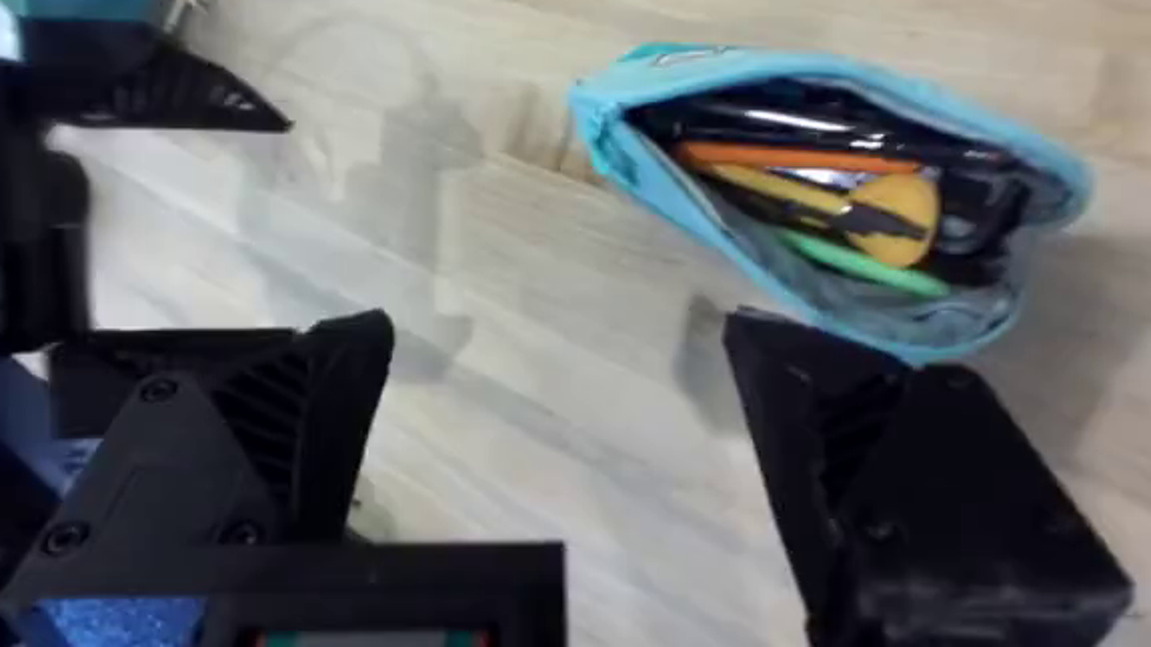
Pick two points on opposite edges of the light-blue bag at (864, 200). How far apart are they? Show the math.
True size ~ 20.9 cm
Opposite edges: (596, 76), (1023, 274)
Size in pixels = sqrt((1023 - 596)**2 + (274 - 76)**2) = 471 px
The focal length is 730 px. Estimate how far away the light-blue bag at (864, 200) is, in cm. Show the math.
Depth = focal length * true size / size in pixels = 730 * 20.9 / 471 = 32.4 cm
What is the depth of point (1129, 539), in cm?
31.5
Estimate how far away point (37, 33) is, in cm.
28.6
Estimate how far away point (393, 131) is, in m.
0.51
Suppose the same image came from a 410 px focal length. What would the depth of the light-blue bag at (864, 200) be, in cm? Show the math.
Depth = focal length * true size / size in pixels = 410 * 20.9 / 471 = 18.2 cm
